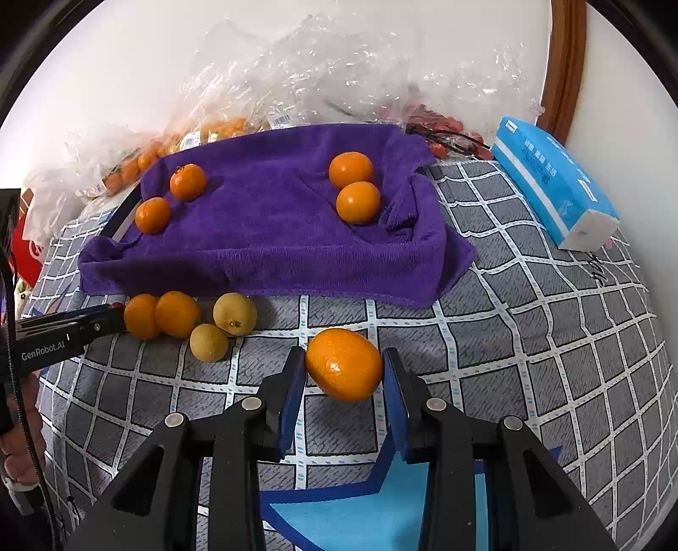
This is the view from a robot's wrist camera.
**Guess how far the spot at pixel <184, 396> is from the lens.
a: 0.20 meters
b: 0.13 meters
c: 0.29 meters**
b

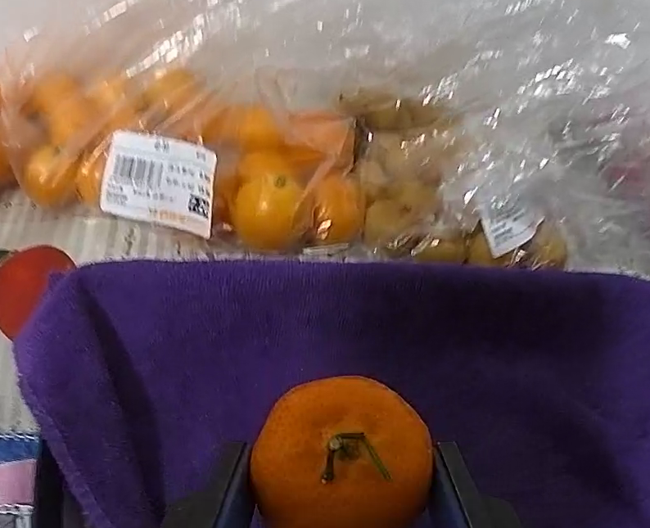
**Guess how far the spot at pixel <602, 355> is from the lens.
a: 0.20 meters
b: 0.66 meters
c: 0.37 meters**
a

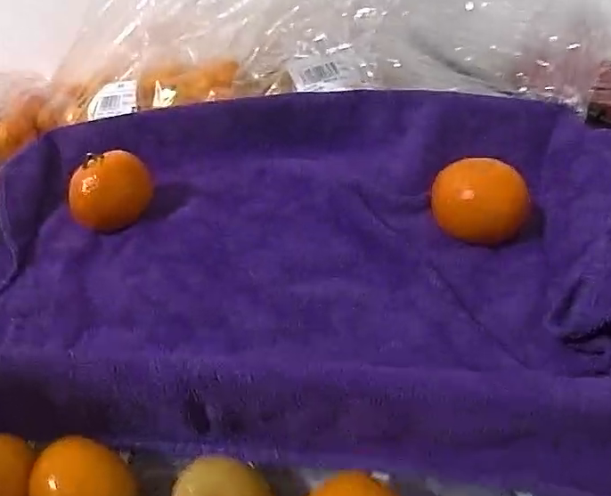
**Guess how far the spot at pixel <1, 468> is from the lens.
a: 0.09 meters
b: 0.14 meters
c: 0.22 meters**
b

